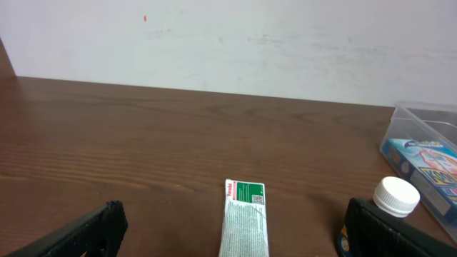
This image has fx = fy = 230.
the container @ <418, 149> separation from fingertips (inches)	15.5
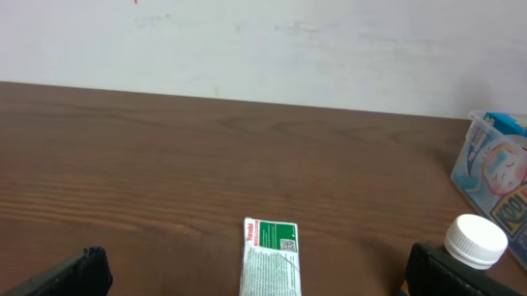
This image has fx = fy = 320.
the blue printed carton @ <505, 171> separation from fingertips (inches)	14.9
